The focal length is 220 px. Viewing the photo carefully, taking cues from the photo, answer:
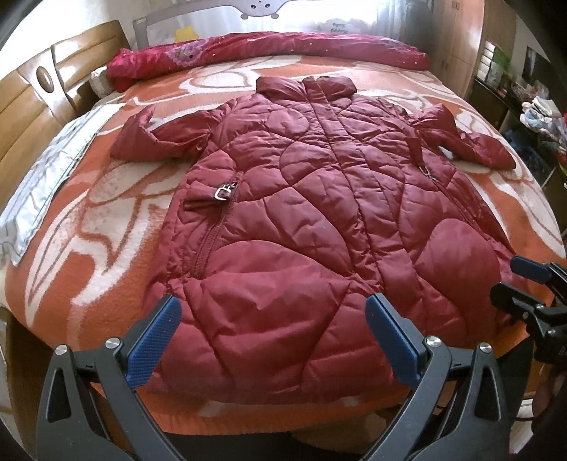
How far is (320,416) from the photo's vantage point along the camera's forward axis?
18.9 cm

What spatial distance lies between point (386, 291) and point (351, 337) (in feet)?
0.182

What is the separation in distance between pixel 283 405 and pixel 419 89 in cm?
101.9

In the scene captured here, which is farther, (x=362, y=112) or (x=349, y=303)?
(x=362, y=112)

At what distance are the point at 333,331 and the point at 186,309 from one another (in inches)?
5.06

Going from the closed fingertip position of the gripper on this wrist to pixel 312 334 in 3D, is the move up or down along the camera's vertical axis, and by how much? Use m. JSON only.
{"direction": "down", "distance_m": 0.049}

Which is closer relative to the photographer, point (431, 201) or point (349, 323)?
point (349, 323)

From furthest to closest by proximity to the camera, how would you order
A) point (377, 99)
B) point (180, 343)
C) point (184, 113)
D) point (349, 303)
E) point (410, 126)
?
1. point (184, 113)
2. point (377, 99)
3. point (410, 126)
4. point (349, 303)
5. point (180, 343)

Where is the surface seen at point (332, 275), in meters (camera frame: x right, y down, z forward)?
(0.055, 0.040, 0.196)

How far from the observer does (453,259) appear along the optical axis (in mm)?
172

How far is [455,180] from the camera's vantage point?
0.261 meters

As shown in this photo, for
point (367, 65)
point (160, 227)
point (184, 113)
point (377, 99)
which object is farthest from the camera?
point (367, 65)

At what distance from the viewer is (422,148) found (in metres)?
0.320

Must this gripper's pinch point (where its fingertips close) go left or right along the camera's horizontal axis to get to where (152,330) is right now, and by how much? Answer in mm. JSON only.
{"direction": "left", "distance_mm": 52}

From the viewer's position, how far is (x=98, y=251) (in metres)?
0.268

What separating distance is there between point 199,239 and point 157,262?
5.3 centimetres

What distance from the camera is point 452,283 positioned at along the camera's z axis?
0.535 ft

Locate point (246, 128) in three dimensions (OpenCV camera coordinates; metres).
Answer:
(-0.045, -0.175, 0.342)

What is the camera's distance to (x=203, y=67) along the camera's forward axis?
753mm

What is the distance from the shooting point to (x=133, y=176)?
365 millimetres

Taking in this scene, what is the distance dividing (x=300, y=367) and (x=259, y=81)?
60.3cm

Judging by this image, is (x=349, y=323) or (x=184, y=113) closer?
(x=349, y=323)

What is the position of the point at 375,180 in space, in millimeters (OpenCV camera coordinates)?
(135, -67, 259)

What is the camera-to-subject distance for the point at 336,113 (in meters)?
0.388

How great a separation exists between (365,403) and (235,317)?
0.673 ft

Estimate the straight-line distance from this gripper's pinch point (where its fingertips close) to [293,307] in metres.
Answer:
0.051

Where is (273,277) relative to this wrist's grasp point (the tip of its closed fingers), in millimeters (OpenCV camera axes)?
(0, 6, 62)
